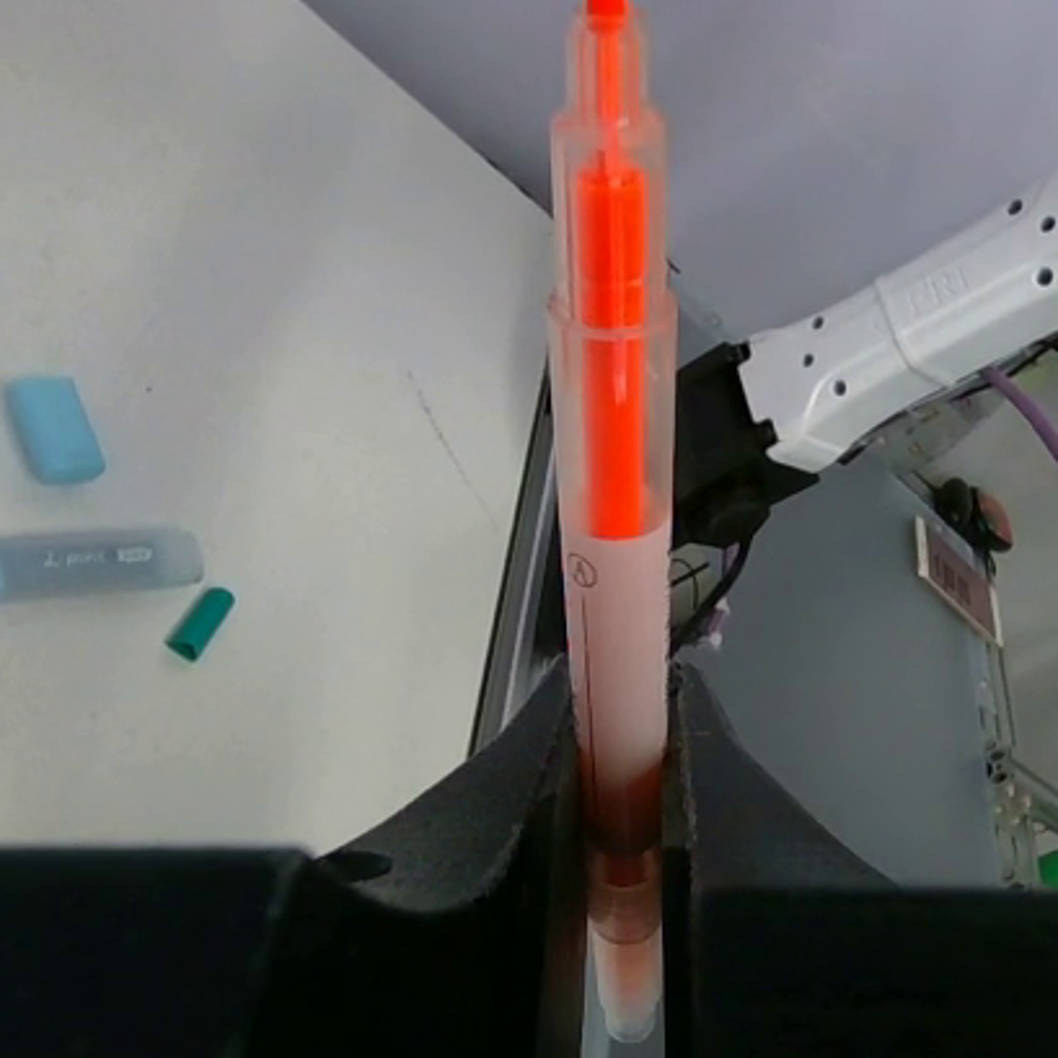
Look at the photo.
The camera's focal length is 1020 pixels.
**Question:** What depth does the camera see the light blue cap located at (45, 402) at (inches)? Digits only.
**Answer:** 15.1

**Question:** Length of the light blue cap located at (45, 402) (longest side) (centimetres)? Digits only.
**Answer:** 4.5

